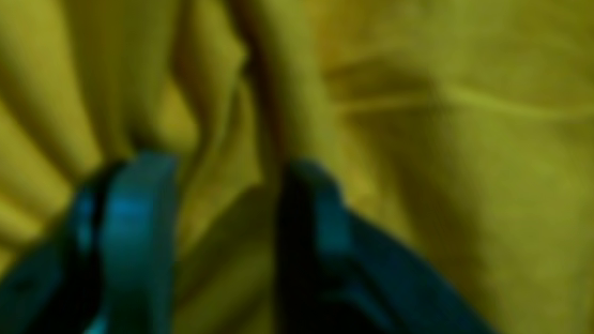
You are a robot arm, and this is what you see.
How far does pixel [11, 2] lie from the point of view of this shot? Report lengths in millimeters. 101 millimeters
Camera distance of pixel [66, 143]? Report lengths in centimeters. 10.3 centimeters
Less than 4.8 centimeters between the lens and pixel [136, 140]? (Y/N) N
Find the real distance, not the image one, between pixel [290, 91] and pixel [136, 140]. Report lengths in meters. 0.030 meters
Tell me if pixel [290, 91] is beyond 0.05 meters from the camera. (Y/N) Y
